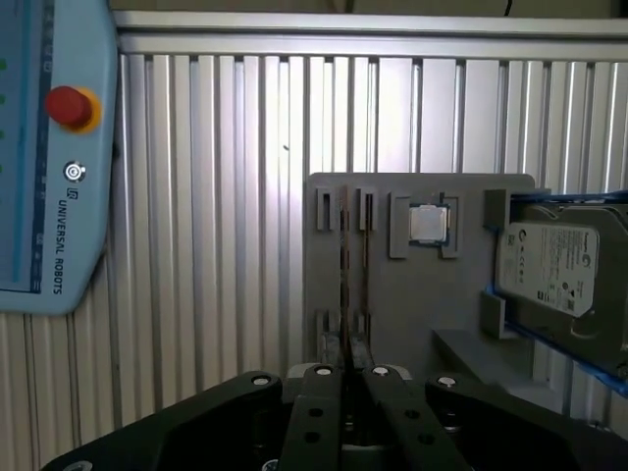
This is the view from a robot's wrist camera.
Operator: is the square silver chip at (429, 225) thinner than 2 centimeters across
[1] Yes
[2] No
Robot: 2
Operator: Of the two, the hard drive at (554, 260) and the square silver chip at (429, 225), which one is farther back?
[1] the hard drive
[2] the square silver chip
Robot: 2
